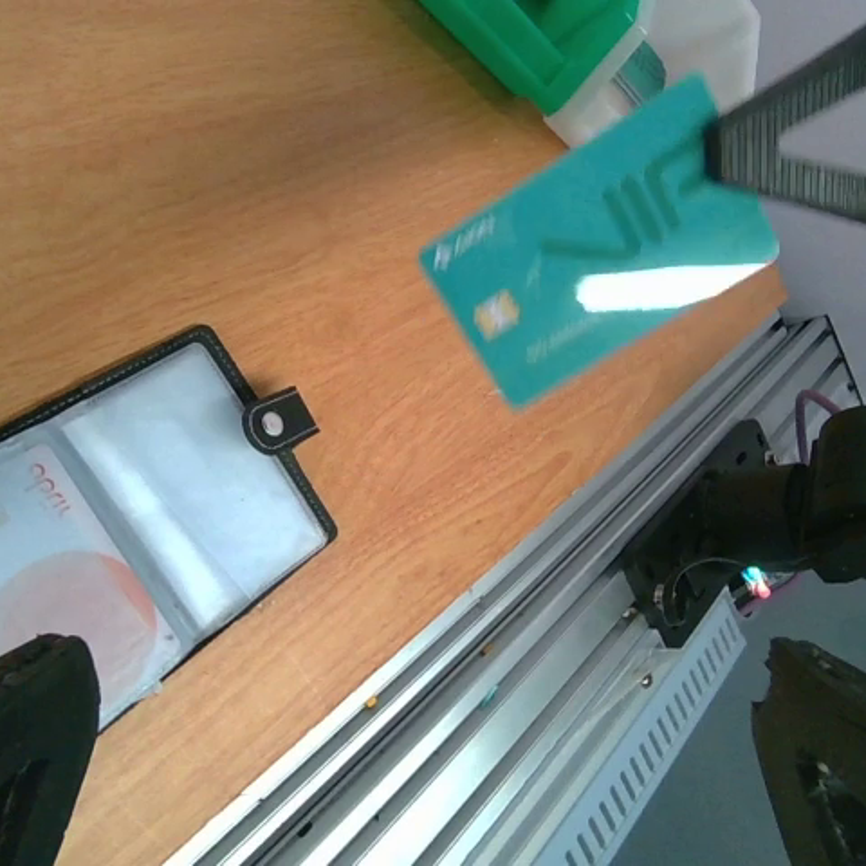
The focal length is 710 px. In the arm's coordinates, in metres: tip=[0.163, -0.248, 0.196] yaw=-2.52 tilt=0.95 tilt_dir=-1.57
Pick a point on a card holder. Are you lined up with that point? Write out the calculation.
Card holder: at (130, 513)
Where the gripper would land if lowered vertically: (78, 640)
Offset right in the image ≈ 0.009 m
Offset up in the image ≈ 0.044 m
Image right, in the arm's axes = (cos(yaw), sin(yaw)) = (cos(-2.52), sin(-2.52)) = (-0.813, -0.582)
Image up, in the arm's axes = (-sin(yaw), cos(yaw)) = (0.582, -0.813)
Move = offset right × image right + offset up × image up = 0.009 × (-0.813, -0.582) + 0.044 × (0.582, -0.813) = (0.018, -0.041) m
Target = tip + move = (0.163, -0.248) + (0.018, -0.041) = (0.181, -0.289) m
Length of the move = √(0.018² + (-0.041)²) = 0.045 m
Lined up (within 0.02 m)? 0.045 ≥ 0.02, so no
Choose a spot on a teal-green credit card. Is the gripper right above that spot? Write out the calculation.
Teal-green credit card: at (616, 239)
Where the gripper would land if lowered vertically: (78, 640)
Offset right in the image ≈ 0.080 m
Offset up in the image ≈ 0.107 m
Image right, in the arm's axes = (cos(yaw), sin(yaw)) = (cos(-2.52), sin(-2.52)) = (-0.813, -0.582)
Image up, in the arm's axes = (-sin(yaw), cos(yaw)) = (0.582, -0.813)
Move = offset right × image right + offset up × image up = 0.080 × (-0.813, -0.582) + 0.107 × (0.582, -0.813) = (-0.003, -0.134) m
Target = tip + move = (0.163, -0.248) + (-0.003, -0.134) = (0.160, -0.382) m
Length of the move = √((-0.003)² + (-0.134)²) = 0.134 m
Lined up (within 0.02 m)? 0.134 ≥ 0.02, so no
